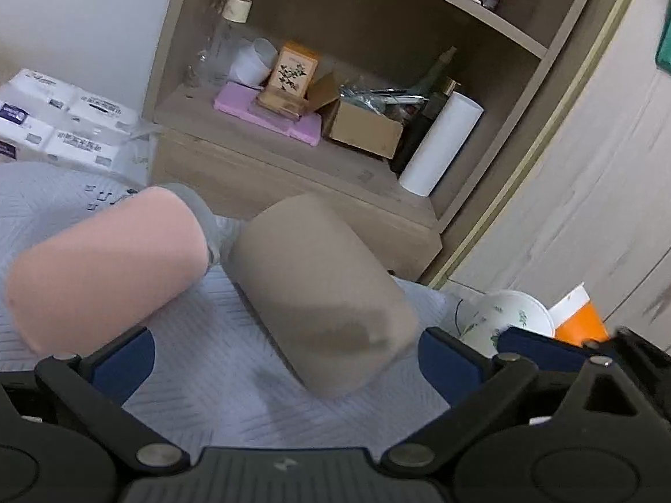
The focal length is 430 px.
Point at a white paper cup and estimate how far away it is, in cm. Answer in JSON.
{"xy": [256, 58], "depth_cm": 70.0}
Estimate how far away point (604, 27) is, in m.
0.375
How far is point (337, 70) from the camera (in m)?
0.784
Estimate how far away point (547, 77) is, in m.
0.478
